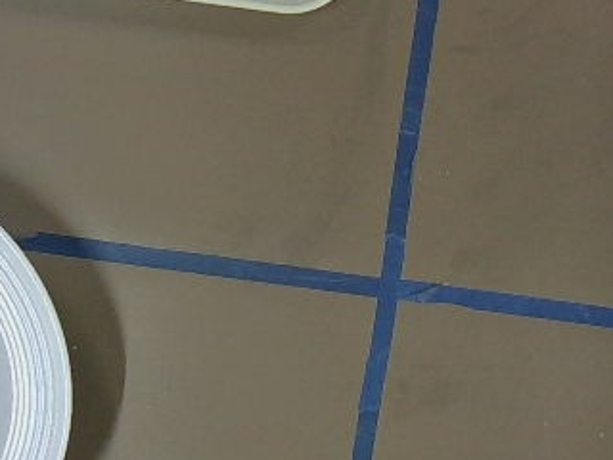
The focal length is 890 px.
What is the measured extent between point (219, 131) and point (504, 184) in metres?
0.143

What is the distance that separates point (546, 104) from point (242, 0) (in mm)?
156

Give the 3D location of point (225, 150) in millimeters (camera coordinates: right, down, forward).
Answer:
(-40, -39, 435)

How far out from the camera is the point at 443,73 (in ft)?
1.430

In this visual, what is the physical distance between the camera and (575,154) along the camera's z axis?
43.9 centimetres

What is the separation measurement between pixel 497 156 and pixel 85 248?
207 millimetres

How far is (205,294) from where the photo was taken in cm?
43.8

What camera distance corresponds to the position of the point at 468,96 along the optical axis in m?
0.437

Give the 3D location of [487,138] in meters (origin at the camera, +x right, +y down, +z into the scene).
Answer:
(0.089, -0.045, 0.438)

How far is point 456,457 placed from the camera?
1.457ft

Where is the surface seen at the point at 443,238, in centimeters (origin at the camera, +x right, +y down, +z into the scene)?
(6.8, 0.4, 43.9)

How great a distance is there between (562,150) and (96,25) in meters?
0.234

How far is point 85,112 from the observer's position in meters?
0.432

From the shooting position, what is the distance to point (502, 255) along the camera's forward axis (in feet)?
1.445

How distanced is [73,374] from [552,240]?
0.247m

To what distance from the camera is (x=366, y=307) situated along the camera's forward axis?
1.443 ft

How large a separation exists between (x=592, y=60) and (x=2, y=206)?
297 mm

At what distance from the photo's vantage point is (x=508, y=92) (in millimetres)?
437
